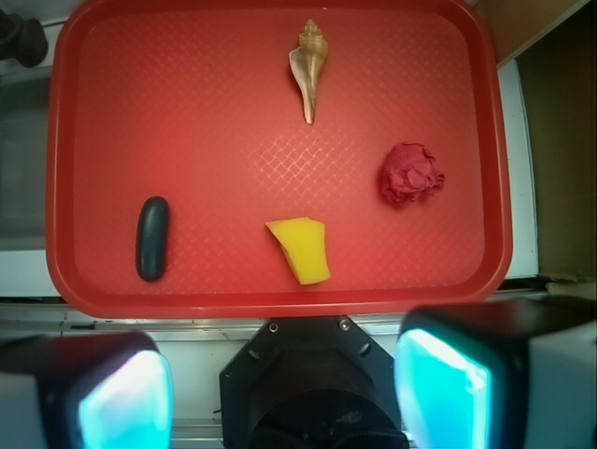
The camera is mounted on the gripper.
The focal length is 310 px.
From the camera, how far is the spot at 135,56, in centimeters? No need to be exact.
29 cm

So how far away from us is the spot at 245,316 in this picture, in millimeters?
267 mm

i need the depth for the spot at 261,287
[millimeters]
279 mm

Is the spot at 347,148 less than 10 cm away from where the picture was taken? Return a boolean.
False

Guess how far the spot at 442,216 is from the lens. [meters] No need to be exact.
0.28 m

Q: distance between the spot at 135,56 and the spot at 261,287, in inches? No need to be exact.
10 in

